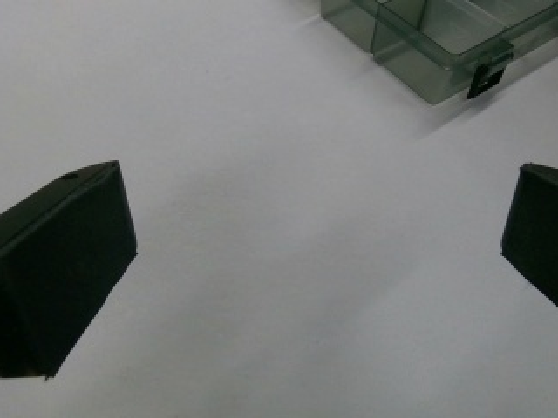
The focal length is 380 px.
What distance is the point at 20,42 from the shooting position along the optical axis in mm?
288

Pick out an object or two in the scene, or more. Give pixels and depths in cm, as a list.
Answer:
- latch (485, 80): 23.5 cm

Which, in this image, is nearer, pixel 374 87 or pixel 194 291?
pixel 194 291

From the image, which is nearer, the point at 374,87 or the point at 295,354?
the point at 295,354

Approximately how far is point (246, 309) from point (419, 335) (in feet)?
0.271

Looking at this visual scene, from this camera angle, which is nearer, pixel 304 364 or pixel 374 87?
pixel 304 364

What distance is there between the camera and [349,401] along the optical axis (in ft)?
0.530

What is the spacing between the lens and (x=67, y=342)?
0.070m

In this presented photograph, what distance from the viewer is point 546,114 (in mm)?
242

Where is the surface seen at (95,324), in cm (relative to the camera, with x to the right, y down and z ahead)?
(-8.6, 5.5, 18.1)

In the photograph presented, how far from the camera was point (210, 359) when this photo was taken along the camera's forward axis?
0.564 feet

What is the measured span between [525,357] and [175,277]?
0.560 feet

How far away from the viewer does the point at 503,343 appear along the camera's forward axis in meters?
0.171

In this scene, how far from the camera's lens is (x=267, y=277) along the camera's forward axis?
0.627 feet

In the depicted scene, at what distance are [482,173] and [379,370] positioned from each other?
0.132m

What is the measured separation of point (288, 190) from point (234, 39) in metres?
0.143

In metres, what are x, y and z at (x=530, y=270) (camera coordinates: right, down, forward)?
(0.059, 0.014, 0.085)

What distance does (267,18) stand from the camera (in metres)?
0.300
